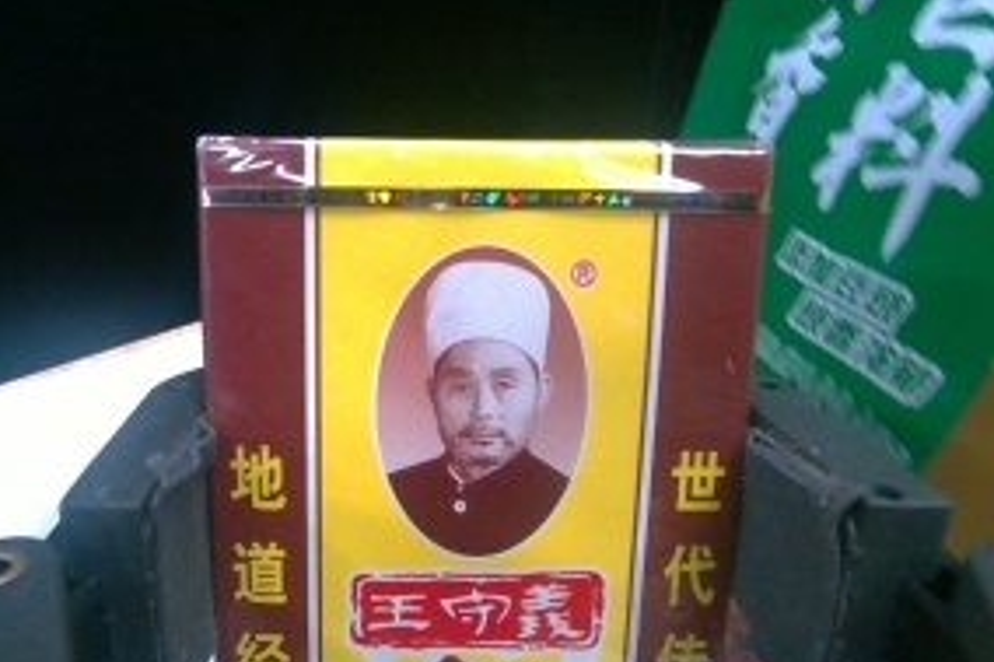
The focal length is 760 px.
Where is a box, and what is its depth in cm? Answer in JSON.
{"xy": [481, 295], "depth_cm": 7.9}
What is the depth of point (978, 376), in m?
0.10
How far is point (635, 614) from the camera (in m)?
0.08
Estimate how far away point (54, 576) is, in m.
0.06
